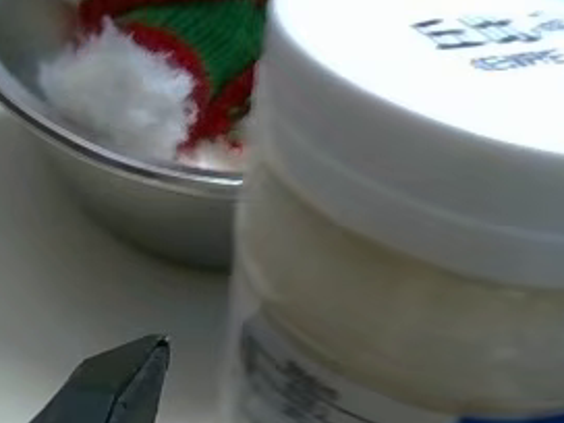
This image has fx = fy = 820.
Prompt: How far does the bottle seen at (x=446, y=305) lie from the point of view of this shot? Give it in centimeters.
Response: I'd say 8.9 centimeters.

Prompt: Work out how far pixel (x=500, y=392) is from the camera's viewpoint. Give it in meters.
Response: 0.093 meters or so.

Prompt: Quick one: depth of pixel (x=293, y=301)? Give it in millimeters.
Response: Roughly 99 millimeters from the viewpoint.

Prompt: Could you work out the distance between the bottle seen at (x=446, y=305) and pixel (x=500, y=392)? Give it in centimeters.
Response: Roughly 1.3 centimeters in a straight line.

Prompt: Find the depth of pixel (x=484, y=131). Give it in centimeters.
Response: It's about 8.1 centimeters away.

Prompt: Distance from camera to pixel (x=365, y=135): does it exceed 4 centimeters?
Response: yes

